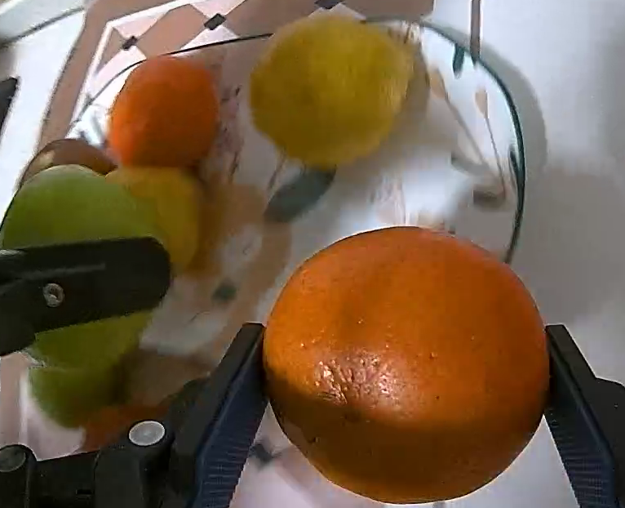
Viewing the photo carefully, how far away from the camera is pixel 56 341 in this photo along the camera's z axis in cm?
12.8

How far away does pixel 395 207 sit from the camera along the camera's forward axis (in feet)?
0.683

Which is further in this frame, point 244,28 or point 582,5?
point 244,28

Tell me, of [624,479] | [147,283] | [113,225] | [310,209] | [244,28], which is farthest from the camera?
[244,28]

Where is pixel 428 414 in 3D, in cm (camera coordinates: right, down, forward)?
(2.0, 2.9, 8.4)

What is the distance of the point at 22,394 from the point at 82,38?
0.928ft

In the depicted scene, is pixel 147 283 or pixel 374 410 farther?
pixel 147 283

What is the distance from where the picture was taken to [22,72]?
413 mm

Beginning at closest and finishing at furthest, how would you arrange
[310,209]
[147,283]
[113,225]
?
[147,283]
[113,225]
[310,209]

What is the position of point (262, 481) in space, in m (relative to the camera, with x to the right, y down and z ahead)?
(-0.027, 0.107, 0.221)

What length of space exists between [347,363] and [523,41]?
186 mm

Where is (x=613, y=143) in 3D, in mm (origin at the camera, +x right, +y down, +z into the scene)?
(123, -44, 178)

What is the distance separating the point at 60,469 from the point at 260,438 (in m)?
0.159

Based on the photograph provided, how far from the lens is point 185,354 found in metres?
0.218

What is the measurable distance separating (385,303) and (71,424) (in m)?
0.226

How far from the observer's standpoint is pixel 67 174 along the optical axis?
15.6 cm

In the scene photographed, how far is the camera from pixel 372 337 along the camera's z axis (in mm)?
90

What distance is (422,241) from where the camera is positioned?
100mm

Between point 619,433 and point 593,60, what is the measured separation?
0.601 ft

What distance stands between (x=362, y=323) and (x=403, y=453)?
2.5 cm

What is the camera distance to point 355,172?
22.0cm

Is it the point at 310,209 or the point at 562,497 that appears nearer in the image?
the point at 562,497

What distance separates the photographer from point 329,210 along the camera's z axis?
22.3cm
